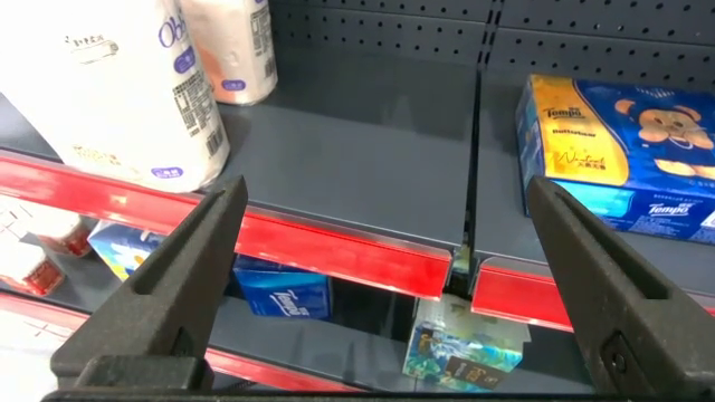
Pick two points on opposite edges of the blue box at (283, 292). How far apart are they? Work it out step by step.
Real size ≈ 16.0 cm
Endpoints: (239, 282), (330, 303)
Apparent size = √((330 - 239)² + (303 - 282)²) = 93 px
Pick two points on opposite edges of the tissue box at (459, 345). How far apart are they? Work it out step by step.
Real size ≈ 13.6 cm
Endpoints: (413, 330), (516, 364)
Apparent size = √((516 - 413)² + (364 - 330)²) = 108 px
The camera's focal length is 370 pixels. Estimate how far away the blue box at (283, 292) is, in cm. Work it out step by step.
Distance = focal length × real size / apparent size = 370 × 16.0 / 93 = 63.7 cm
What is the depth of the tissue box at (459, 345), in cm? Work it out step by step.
Distance = focal length × real size / apparent size = 370 × 13.6 / 108 = 46.6 cm
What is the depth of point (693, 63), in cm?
41.7
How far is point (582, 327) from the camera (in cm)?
9.3
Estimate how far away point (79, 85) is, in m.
0.229
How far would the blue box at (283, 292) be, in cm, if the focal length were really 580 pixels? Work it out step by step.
Distance = focal length × real size / apparent size = 580 × 16.0 / 93 = 99.8 cm
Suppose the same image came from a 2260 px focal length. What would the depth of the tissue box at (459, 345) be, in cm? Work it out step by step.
Distance = focal length × real size / apparent size = 2260 × 13.6 / 108 = 284.6 cm
